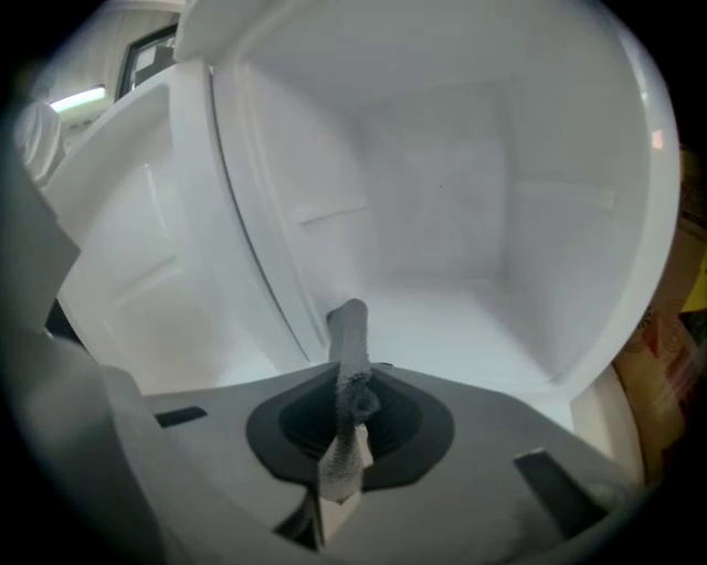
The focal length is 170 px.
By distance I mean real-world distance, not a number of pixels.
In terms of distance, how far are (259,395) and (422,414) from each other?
0.217 ft

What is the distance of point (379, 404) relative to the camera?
0.255 feet

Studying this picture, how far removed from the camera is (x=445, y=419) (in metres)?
0.044

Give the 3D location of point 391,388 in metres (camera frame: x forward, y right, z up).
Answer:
(0.070, 0.018, -0.051)

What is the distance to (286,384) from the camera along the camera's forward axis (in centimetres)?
6.8

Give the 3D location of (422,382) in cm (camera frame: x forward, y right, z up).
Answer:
(7.1, 3.3, -5.0)

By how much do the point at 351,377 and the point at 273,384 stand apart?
1.57 inches

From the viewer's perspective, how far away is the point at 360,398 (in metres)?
0.082

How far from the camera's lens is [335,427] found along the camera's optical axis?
0.079 m

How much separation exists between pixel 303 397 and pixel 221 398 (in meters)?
0.035

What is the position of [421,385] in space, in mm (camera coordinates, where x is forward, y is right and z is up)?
(68, 32, -49)

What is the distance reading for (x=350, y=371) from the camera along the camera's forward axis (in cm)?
8.5

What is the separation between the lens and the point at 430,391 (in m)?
0.063

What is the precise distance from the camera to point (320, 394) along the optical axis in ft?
0.234

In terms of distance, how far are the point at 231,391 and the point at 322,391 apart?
0.042m

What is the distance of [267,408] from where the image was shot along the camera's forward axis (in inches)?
1.97

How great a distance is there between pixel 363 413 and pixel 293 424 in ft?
0.137
